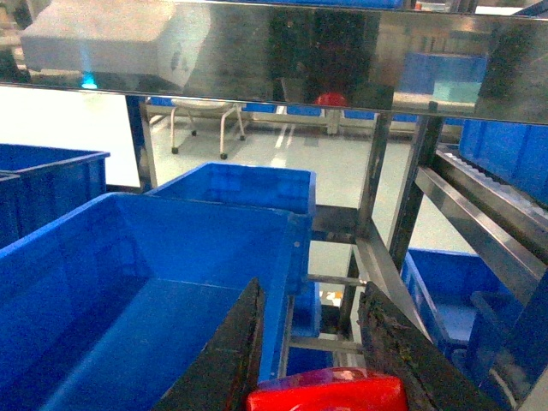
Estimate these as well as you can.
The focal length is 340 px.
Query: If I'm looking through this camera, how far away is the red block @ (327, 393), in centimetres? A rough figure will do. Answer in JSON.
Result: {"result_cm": 7}
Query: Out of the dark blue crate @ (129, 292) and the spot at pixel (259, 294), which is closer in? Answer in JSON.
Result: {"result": "spot at pixel (259, 294)"}
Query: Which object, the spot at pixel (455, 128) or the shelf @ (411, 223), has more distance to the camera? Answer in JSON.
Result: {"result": "spot at pixel (455, 128)"}
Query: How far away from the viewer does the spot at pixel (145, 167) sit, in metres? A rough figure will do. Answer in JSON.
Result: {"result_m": 1.02}
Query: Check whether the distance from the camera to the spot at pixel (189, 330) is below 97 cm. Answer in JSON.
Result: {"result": true}
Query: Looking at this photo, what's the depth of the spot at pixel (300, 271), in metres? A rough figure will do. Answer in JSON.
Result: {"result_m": 0.61}
